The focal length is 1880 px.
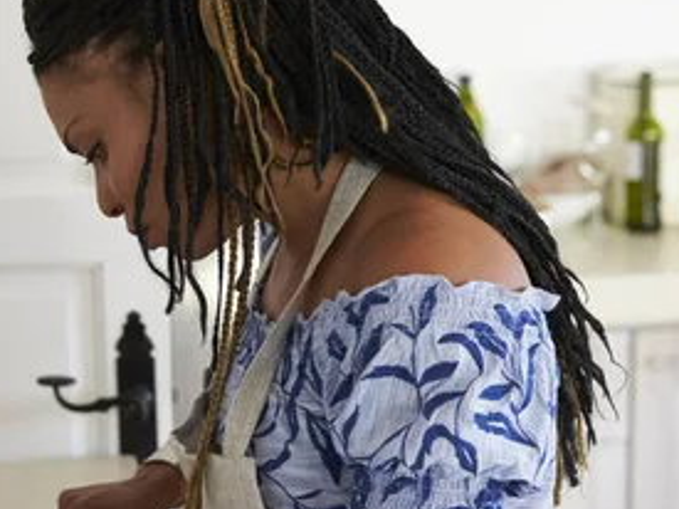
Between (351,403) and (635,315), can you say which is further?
(635,315)

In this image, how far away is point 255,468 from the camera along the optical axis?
5.24ft

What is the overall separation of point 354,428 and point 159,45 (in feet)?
1.13

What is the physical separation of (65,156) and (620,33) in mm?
1730

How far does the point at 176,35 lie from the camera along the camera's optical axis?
4.92ft

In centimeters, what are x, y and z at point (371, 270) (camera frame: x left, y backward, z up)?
(-3, -149, -1)

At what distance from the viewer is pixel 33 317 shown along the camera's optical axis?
2.87 metres

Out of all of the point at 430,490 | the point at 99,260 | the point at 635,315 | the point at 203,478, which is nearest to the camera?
the point at 430,490

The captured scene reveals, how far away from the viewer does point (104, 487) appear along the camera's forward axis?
196cm

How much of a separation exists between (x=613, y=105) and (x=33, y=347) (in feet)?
5.41

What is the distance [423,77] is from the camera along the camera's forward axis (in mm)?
1686

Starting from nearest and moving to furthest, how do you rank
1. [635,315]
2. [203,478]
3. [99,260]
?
[203,478], [99,260], [635,315]

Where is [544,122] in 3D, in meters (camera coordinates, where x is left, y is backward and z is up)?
(-0.46, -4.19, 0.29)

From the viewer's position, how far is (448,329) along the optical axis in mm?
1425

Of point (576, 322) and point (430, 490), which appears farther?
point (576, 322)

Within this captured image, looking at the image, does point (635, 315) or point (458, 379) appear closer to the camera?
point (458, 379)

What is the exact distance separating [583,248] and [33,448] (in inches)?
54.1

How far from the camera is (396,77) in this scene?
1.63 m

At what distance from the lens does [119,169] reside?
1565 mm

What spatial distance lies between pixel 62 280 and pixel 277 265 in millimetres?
1189

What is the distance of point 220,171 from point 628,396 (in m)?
2.22

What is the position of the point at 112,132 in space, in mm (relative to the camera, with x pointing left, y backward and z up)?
(187, -1553, 101)

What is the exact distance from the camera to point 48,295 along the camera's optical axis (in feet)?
9.40
